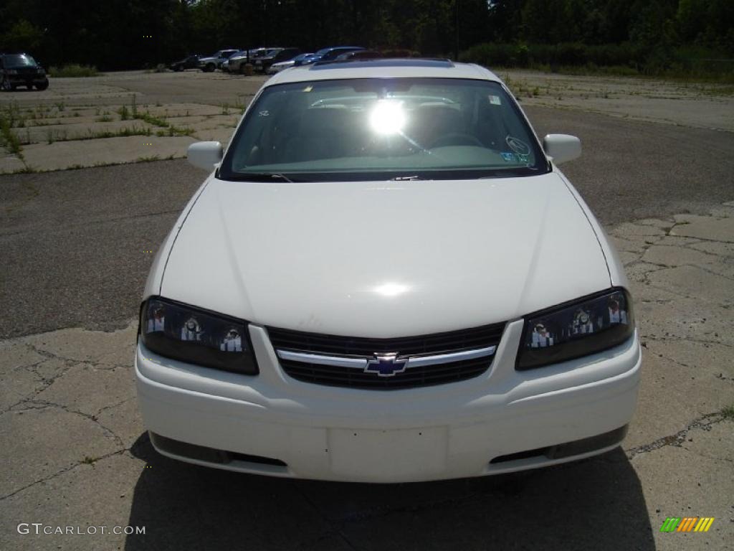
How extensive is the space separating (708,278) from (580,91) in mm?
22921

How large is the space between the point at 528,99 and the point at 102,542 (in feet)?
68.0

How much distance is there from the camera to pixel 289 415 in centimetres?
213

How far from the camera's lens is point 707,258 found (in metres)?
5.35

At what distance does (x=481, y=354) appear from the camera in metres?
2.18

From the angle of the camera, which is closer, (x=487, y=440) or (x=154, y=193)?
(x=487, y=440)

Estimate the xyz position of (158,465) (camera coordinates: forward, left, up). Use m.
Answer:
(2.85, 0.88, -0.81)

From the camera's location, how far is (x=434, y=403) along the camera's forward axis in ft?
6.93

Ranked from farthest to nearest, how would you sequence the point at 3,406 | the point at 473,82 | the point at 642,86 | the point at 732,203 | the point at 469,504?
the point at 642,86, the point at 732,203, the point at 473,82, the point at 3,406, the point at 469,504

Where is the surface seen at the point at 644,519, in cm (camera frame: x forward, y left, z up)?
(248, -102, -90)

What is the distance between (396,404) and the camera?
6.90 feet

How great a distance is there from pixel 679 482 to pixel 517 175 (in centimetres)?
154

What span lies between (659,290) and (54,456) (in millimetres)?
3902

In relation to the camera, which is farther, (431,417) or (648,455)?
(648,455)

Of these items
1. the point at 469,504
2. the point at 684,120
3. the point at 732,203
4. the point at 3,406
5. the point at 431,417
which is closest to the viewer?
the point at 431,417

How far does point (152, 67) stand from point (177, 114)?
57.0 m

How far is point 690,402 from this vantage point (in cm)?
328

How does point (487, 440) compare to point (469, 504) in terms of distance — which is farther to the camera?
point (469, 504)

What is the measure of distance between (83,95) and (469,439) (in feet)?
92.7

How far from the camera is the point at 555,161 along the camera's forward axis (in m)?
3.88

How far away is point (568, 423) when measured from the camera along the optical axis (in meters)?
2.21

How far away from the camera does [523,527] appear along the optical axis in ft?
8.02

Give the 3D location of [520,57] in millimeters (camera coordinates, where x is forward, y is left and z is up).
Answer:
(57062, -12982, 18515)
